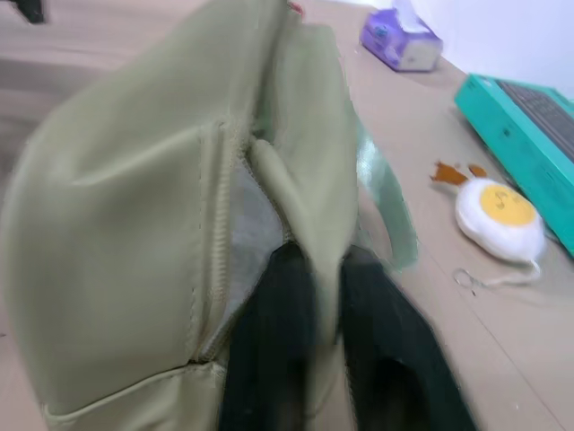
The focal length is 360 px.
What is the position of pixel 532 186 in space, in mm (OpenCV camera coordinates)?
(271, -32, 380)

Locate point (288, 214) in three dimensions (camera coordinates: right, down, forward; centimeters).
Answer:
(0.1, 0.0, 8.8)

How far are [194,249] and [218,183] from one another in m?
0.016

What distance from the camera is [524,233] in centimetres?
29.9

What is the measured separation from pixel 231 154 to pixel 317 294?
3.9 cm

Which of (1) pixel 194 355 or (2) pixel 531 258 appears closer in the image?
(1) pixel 194 355

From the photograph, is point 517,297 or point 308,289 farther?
point 517,297

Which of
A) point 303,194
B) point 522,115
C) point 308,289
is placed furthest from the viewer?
point 522,115

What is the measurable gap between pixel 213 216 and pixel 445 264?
28.1 centimetres

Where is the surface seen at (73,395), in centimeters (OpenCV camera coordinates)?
(-5.1, 4.4, 8.6)

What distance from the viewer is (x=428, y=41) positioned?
569 mm

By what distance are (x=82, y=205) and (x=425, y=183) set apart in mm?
373

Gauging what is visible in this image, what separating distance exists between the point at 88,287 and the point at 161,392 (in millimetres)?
34

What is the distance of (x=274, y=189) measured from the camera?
0.304 ft

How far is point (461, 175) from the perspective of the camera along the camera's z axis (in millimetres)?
357

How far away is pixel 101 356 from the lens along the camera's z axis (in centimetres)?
8.3

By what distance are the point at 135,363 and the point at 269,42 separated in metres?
0.113

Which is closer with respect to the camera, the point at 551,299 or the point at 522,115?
the point at 551,299

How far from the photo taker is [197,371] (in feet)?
0.291

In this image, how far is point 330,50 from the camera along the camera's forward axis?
0.140 metres

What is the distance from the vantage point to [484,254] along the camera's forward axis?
12.82 inches

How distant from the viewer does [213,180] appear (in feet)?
0.276

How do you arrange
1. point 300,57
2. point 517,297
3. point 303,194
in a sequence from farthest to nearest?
point 517,297 > point 300,57 > point 303,194
